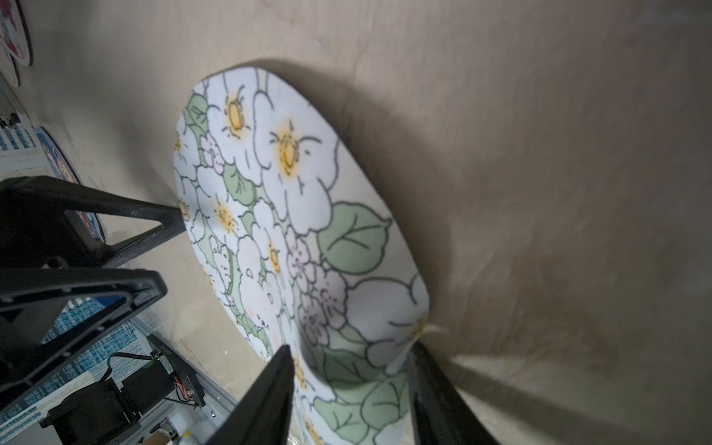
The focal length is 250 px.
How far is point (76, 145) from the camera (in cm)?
25.5
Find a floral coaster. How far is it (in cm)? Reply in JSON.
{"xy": [302, 252], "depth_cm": 8.7}
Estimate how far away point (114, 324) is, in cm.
13.6
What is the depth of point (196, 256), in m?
0.183
